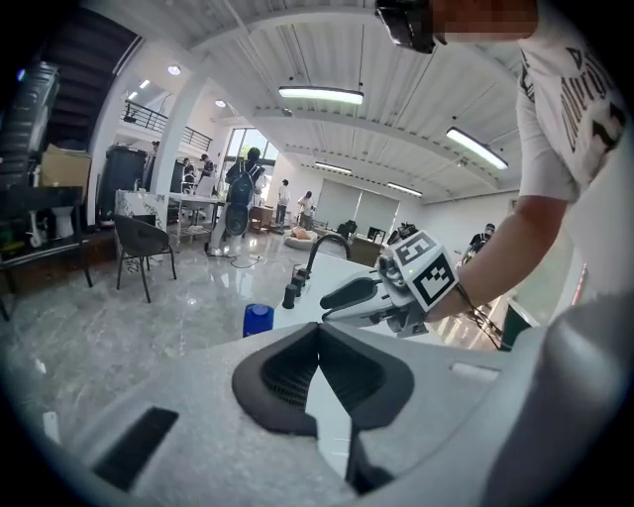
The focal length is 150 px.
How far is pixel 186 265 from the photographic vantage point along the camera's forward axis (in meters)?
1.48

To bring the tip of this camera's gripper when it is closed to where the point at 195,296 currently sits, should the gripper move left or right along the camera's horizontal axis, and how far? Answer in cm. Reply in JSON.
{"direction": "left", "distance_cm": 111.8}

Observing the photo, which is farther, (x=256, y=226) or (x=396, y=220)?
(x=396, y=220)

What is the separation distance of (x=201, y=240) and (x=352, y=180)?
4.42 metres

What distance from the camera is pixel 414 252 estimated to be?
19.0cm

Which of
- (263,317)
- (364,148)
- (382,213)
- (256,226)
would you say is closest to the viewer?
(263,317)

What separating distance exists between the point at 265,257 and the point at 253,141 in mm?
4977

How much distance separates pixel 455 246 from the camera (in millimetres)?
3393

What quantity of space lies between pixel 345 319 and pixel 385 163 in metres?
4.71

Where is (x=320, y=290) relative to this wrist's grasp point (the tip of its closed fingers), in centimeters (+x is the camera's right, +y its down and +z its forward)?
(0.4, 15.7, 68.2)

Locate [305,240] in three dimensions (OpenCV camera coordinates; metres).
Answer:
(-0.321, -0.295, 3.795)

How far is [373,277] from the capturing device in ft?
0.78

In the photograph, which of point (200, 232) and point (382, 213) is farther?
point (382, 213)

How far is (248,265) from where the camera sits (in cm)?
203.3

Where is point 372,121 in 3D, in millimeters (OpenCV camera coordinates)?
(994, -2373, 2123)

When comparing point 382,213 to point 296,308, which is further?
point 382,213

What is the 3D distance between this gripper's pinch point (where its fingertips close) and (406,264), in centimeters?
13.9

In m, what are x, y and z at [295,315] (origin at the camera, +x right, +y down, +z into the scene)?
(-0.084, 0.239, 0.532)

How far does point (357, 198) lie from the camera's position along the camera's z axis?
4.61 meters

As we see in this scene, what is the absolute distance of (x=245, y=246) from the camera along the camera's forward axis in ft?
9.08

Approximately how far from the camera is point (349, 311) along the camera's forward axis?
7.88 inches

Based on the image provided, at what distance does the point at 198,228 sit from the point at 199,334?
2.05 metres

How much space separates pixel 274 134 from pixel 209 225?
2868 millimetres

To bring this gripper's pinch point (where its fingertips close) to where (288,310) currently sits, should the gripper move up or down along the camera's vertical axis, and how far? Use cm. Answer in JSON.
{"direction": "down", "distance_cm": 17.2}

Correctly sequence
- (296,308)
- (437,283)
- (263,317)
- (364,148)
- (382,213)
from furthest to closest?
(382,213), (364,148), (296,308), (263,317), (437,283)

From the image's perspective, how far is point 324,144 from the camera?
137.61 inches

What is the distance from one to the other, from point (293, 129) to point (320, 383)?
4282 mm
